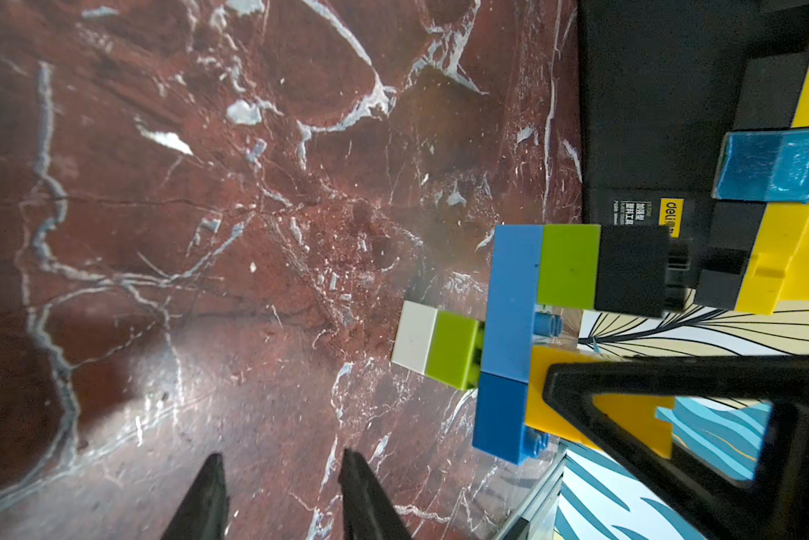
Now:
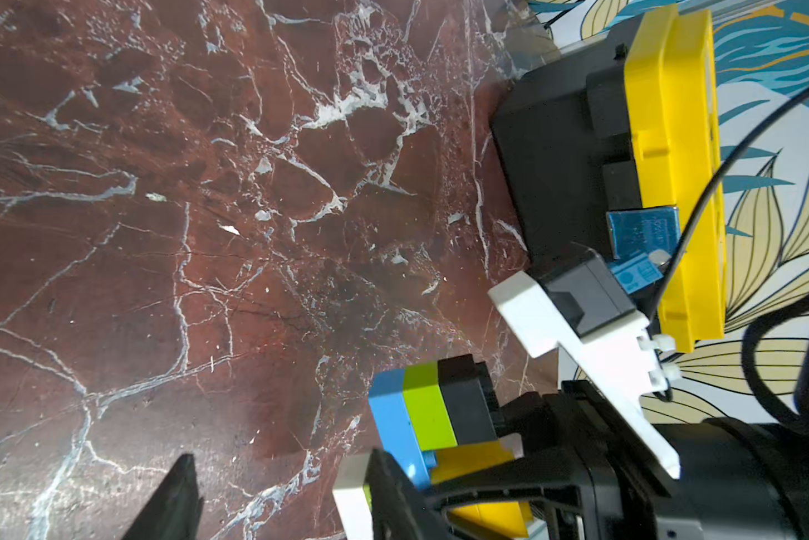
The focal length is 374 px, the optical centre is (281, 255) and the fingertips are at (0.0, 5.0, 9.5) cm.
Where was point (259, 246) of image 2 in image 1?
[237, 179]
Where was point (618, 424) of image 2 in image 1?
out of view
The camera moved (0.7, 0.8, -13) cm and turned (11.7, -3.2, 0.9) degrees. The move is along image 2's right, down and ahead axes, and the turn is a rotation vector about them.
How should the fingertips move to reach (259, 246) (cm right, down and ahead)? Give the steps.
In image 1: (237, 179)
Lens distortion: small, but non-square pixels can throw off triangulation
Estimated depth: about 25.3 cm
Right of the camera = (x - centre x) * depth / focal length = (259 - 281) * 25.3 / 374 = -1.5 cm
Down from the camera = (y - centre y) * depth / focal length = (246 - 255) * 25.3 / 374 = -0.6 cm
From the fingertips = (right, down, depth) - fingertips = (-1.5, -0.6, 25.3) - (0.0, 5.0, 9.5) = (-1.5, -5.6, 15.8) cm
Would the fingertips close on that exact spot? no
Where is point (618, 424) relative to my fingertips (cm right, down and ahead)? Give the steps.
In image 1: out of view, so can't triangulate
Estimated depth: about 17.9 cm
Right of the camera: about 16.2 cm
Down from the camera: about 7.6 cm
From the fingertips = (right, down, depth) - fingertips = (16.2, 7.6, 17.9) - (0.0, 5.0, 9.5) = (16.2, 2.6, 8.4) cm
Would the fingertips close on that exact spot? no
